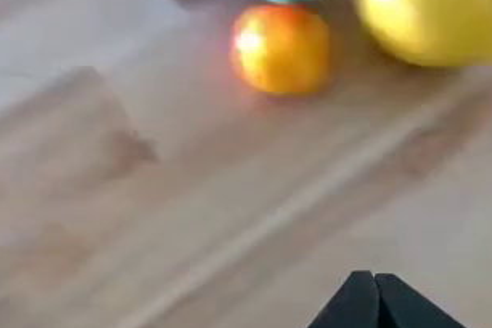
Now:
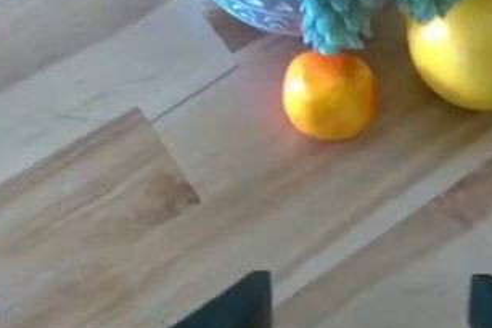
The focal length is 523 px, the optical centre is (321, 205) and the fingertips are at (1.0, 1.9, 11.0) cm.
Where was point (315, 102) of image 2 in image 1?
[270, 55]
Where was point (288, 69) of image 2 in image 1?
[240, 23]
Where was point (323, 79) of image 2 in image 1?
[278, 32]
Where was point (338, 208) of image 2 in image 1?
[294, 163]
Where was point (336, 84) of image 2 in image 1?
[290, 37]
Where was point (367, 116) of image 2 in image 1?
[322, 72]
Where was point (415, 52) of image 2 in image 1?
[366, 7]
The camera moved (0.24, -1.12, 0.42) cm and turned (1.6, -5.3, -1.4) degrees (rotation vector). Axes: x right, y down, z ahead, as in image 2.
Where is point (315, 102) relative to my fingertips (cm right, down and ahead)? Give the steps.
Same point in image 1: (270, 55)
Lens distortion: small
With the camera's turn undone = (270, 55) rotated by (-1.6, 5.3, 1.4) degrees = (322, 71)
Disparity in y = 71 - 102 = -31 px
Pixels from centre = 71 - 205 = -134 px
Depth = (focal length × move down - pixels from centre × move ahead) / disparity = (523 × (-1.12) - (-134) × 0.42) / (-31) = (-585.76 - (-56.28)) / (-31) = -529.48 / (-31) = 17.1 cm
Right of the camera = (x - centre x) × depth / focal length = (315 - 321) × 17.1 / 523 = -0.2 cm
Down from the camera = (y - centre y) × depth / focal length = (102 - 205) × 17.1 / 523 = -3.4 cm
Offset = (right, down, depth) - fingertips = (-0.2, -3.4, 17.1) - (1.0, 1.9, 11.0) = (-1.2, -5.3, 6.1) cm
Between the fingers? no
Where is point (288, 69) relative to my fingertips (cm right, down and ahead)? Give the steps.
Same point in image 1: (240, 23)
Lens distortion: small
With the camera's turn undone = (240, 23) rotated by (-1.6, 5.3, 1.4) degrees = (294, 40)
Disparity in y = 40 - 69 = -29 px
Pixels from centre = 40 - 205 = -165 px
Depth = (focal length × move down - pixels from centre × move ahead) / disparity = (523 × (-1.12) - (-165) × 0.42) / (-29) = (-585.76 - (-69.3)) / (-29) = -516.46 / (-29) = 17.8 cm
Right of the camera = (x - centre x) × depth / focal length = (288 - 321) × 17.8 / 523 = -1.1 cm
Down from the camera = (y - centre y) × depth / focal length = (69 - 205) × 17.8 / 523 = -4.6 cm
Offset = (right, down, depth) - fingertips = (-1.1, -4.6, 17.8) - (1.0, 1.9, 11.0) = (-2.1, -6.5, 6.8) cm
Between the fingers? no
